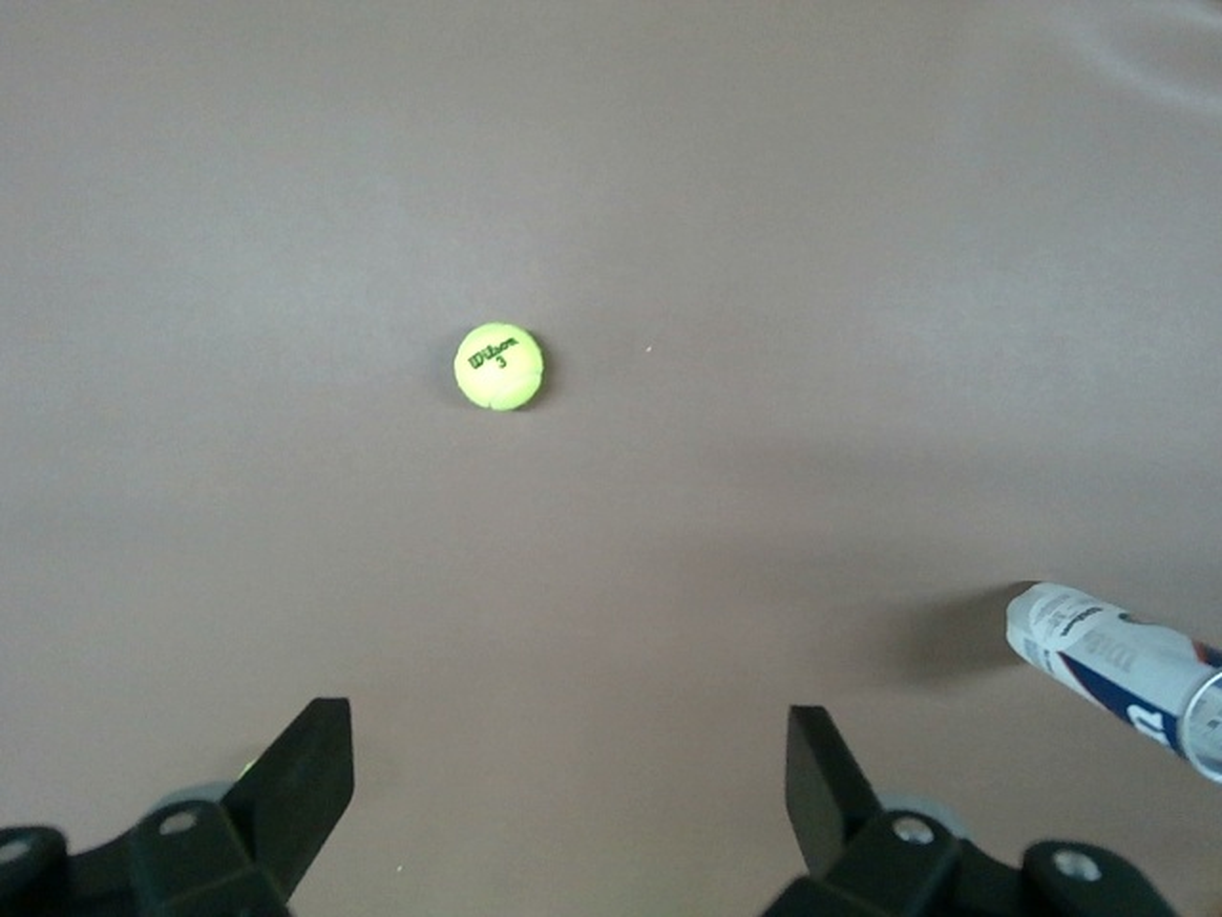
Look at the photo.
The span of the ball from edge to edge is 6.8 cm.
